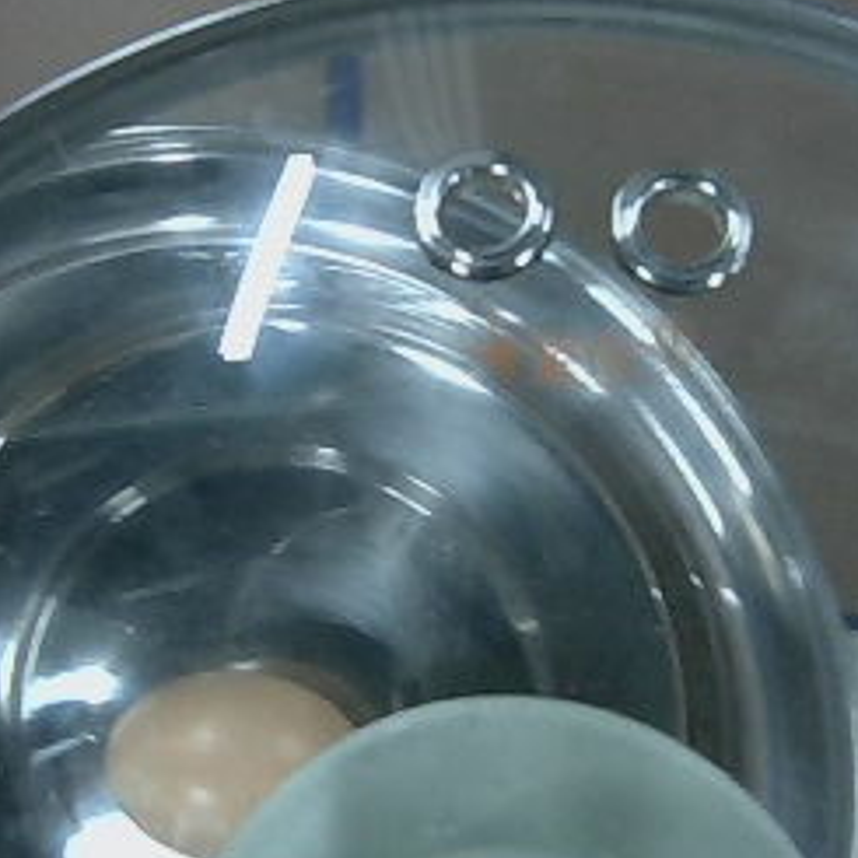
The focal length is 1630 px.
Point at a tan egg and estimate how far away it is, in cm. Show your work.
Pixel: (208, 747)
Edge pixels: (133, 820), (283, 678)
Span in the image = √((283 − 133)² + (820 − 678)²) = 207 px
Real span ≈ 3.2 cm
Depth = focal length × real span / span in the image = 1630 × 3.2 / 207 = 25.2 cm
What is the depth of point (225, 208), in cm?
22.3
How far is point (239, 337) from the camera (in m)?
0.235
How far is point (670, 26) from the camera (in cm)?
20.5
